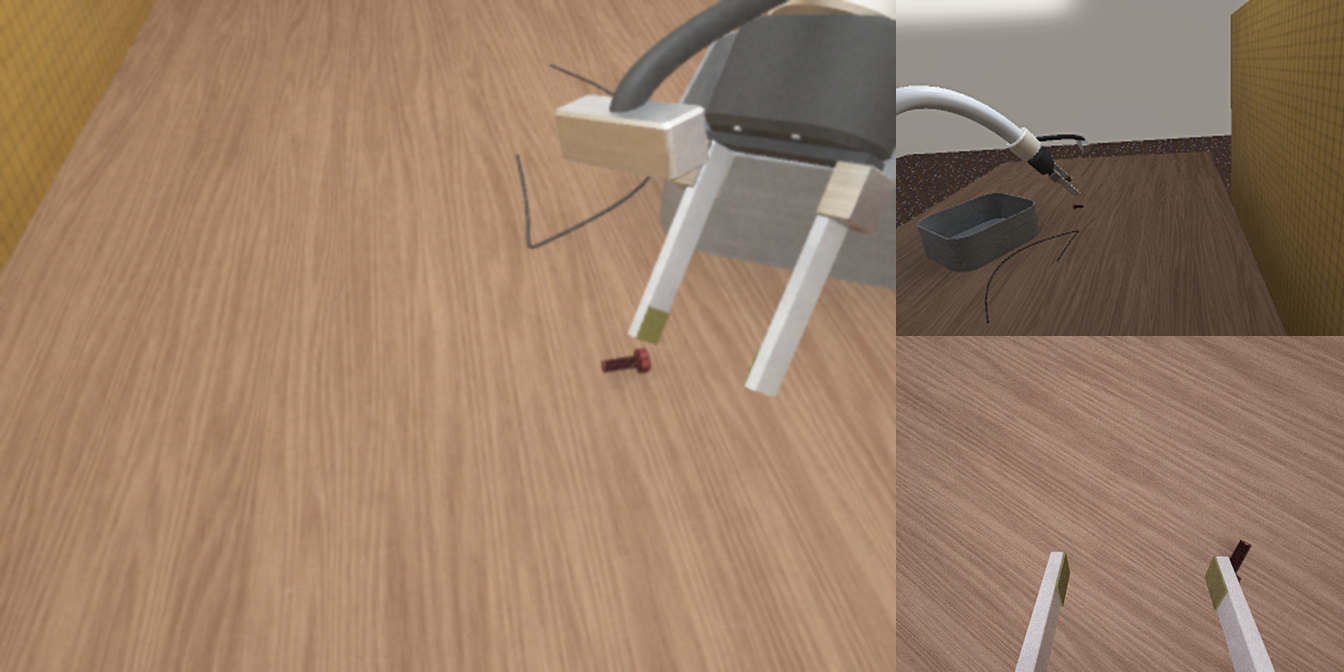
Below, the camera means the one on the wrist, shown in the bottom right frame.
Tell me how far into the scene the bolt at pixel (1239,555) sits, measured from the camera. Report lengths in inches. 5.6
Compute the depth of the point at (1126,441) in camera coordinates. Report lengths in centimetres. 16.8
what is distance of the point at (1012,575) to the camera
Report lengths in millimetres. 199
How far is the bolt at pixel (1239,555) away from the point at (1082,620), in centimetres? 12.5
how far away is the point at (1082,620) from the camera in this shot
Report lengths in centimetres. 18.4
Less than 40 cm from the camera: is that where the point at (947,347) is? yes
